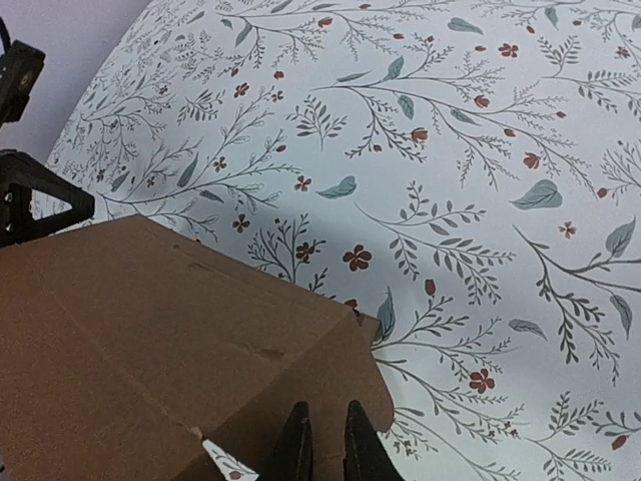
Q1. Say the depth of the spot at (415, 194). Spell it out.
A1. twenty-one centimetres

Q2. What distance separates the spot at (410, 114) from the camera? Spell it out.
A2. twenty-three centimetres

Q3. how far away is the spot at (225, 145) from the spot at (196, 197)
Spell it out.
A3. five centimetres

